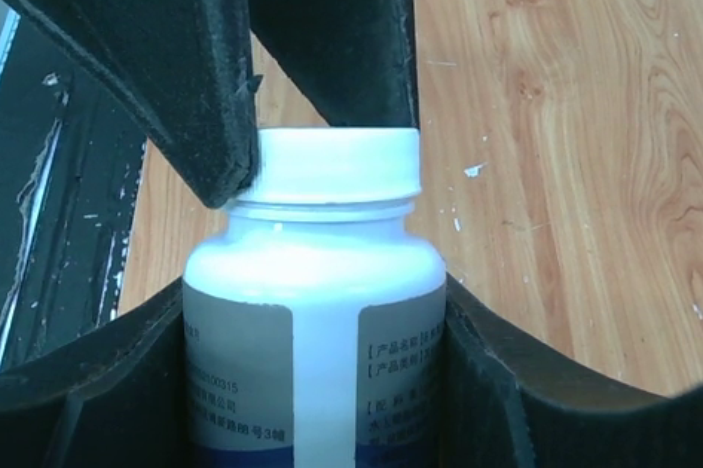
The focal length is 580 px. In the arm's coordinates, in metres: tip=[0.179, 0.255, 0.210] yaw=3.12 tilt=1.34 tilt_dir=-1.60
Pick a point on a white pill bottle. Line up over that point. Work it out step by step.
White pill bottle: pixel (314, 444)
Where the gripper would land: (319, 278)
Gap right in the image ≈ 0.001 m
Gap up in the image ≈ -0.043 m
Image right, in the arm's axes = (cos(yaw), sin(yaw)) = (cos(3.12), sin(3.12)) = (-1.000, 0.022)
Image up, in the arm's axes = (-sin(yaw), cos(yaw)) = (-0.022, -1.000)
Move = gap right * image right + gap up * image up = 0.001 * (-1.000, 0.022) + (-0.043) * (-0.022, -1.000) = (0.000, 0.043) m
Target = tip + move = (0.179, 0.255) + (0.000, 0.043) = (0.179, 0.298) m
Length of the move = sqrt(0.000^2 + 0.043^2) = 0.043 m
Lined up before the move (within 0.02 m)? 0.043 >= 0.02, so no
